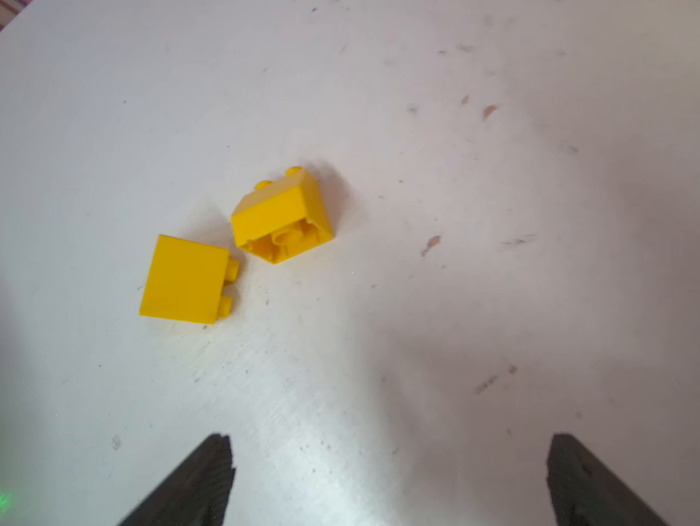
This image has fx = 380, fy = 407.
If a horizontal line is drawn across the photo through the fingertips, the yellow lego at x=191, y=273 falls above it.
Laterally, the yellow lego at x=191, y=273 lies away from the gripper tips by 8 cm to the left.
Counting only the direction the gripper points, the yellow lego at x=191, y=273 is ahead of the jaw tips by 8 cm.
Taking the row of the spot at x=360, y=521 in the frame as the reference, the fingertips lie above it.
